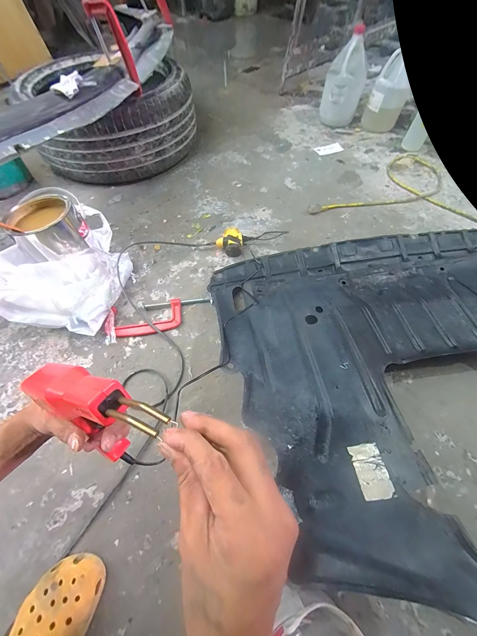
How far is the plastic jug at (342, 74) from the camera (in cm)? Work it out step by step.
Endpoints: (364, 24), (329, 126)
True size ~ 49.6 cm
Size in the image = sqrt((364 - 329)**2 + (126 - 24)**2) = 108 px
Focal length ~ 250 px
Depth = focal length * true size / size in the image = 250 * 49.6 / 108 = 114.8 cm
